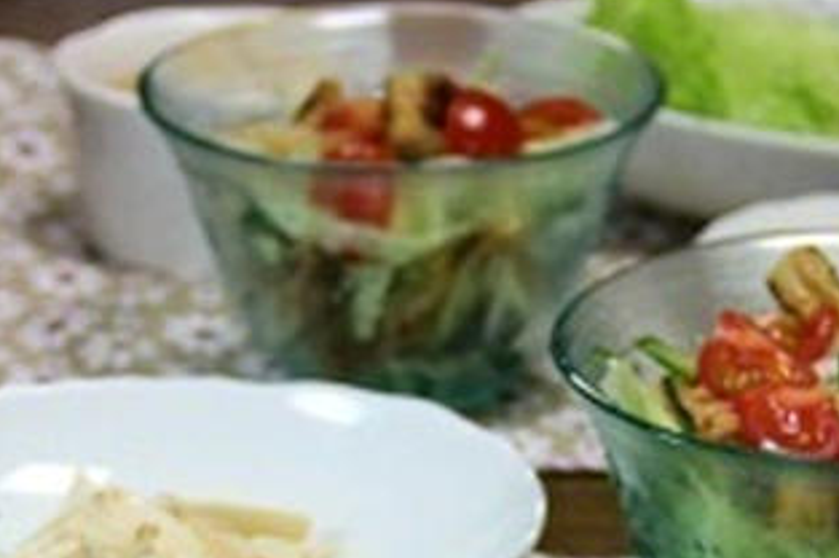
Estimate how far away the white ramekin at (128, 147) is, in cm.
143.4
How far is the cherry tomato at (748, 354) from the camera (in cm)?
116.2
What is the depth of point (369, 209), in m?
1.326
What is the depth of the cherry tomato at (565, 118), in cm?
139.3
